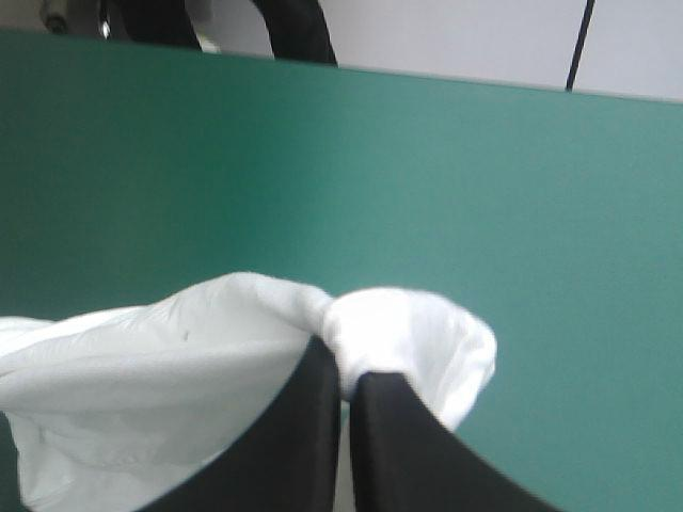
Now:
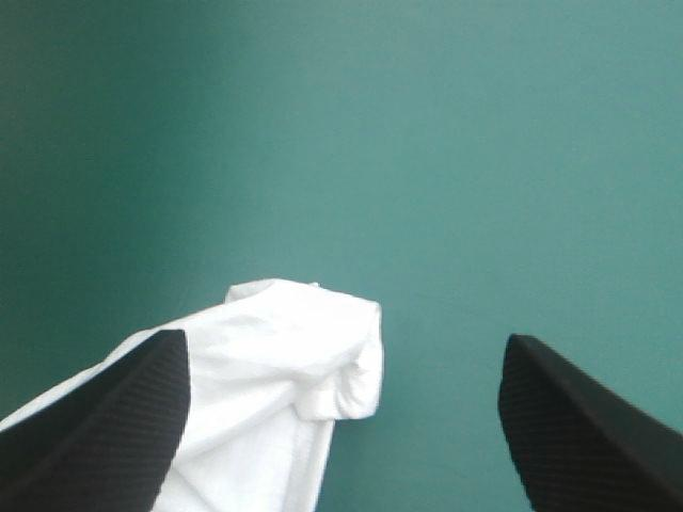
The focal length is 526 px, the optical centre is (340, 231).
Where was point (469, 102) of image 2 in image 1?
[495, 206]
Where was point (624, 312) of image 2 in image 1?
[594, 325]
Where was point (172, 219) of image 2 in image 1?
[326, 263]
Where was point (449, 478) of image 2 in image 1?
[486, 415]
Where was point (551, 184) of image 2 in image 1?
[546, 251]
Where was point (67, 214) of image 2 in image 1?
[271, 259]
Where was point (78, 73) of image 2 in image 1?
[279, 188]
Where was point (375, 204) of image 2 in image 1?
[440, 258]
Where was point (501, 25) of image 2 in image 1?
[513, 165]
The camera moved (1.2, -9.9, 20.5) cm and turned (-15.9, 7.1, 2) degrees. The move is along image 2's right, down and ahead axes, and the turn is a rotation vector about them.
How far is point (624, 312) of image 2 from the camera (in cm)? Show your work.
Match in image 1: (594, 325)
Lens distortion: small
Corrected for the turn = (594, 325) rotated by (15.9, -7.1, -2) degrees = (516, 169)
Shift in y = 169 - 312 = -143 px
Pixels from centre = 169 - 231 = -62 px
Depth = (focal length * move down - pixels from centre * move ahead) / shift = (526 * (-9.9) - (-62) * 20.5) / (-143) = (-5207.4 - (-1271)) / (-143) = -3936.4 / (-143) = 27.5 cm
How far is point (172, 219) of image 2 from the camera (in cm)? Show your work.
Match in image 1: (326, 263)
Lens distortion: small
Corrected for the turn = (326, 263) rotated by (15.9, -7.1, -2) degrees = (257, 116)
Shift in y = 116 - 219 = -103 px
Pixels from centre = 116 - 231 = -115 px
Depth = (focal length * move down - pixels from centre * move ahead) / shift = (526 * (-9.9) - (-115) * 20.5) / (-103) = (-5207.4 - (-2357.5)) / (-103) = -2849.9 / (-103) = 27.7 cm
